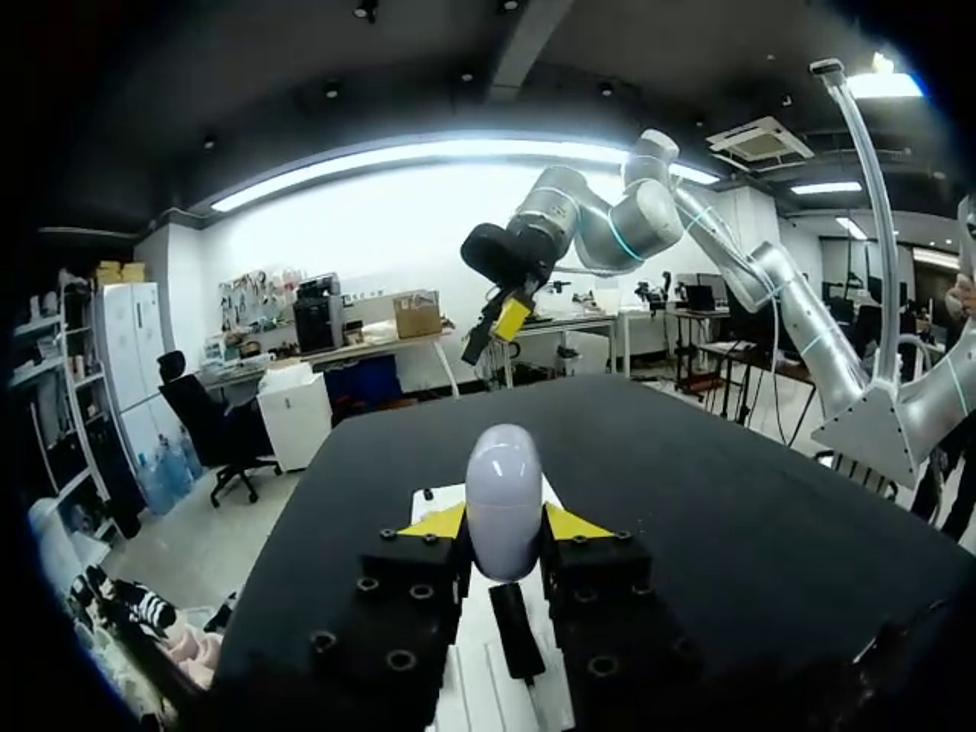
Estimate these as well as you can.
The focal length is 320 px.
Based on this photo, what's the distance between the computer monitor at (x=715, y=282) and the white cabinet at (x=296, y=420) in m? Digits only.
4.744
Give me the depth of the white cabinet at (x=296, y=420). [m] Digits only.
1.819
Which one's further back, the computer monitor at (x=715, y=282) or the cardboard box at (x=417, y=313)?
computer monitor
